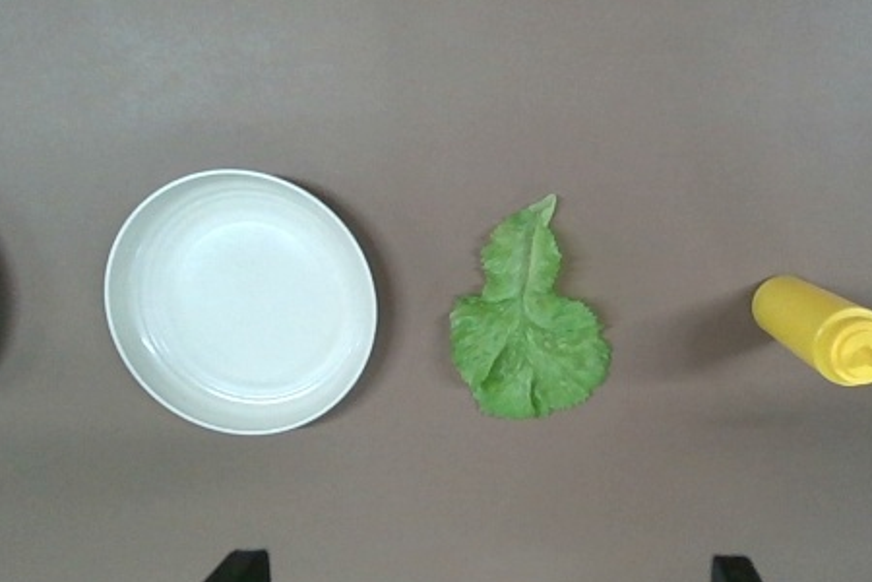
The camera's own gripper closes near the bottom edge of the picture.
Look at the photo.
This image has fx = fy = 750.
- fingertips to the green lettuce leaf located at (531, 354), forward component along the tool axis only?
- About 40.2 centimeters along the axis.
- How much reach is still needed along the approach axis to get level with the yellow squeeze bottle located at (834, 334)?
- 26.8 centimeters along the approach axis.
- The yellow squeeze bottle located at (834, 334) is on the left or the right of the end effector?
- It's right for the yellow squeeze bottle located at (834, 334).
